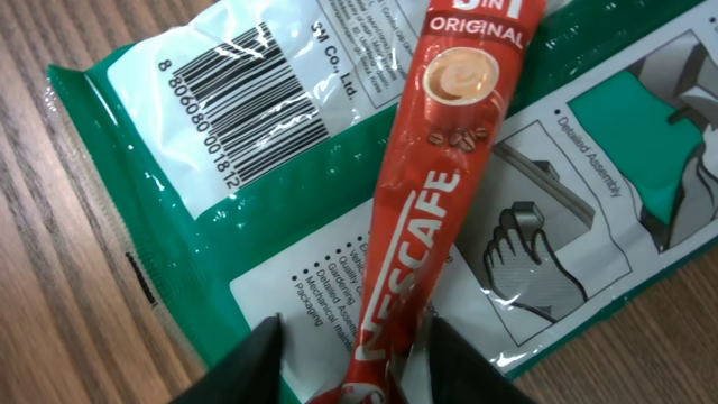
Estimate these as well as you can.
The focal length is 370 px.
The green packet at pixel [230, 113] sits 67 mm from the gripper's fingertips.
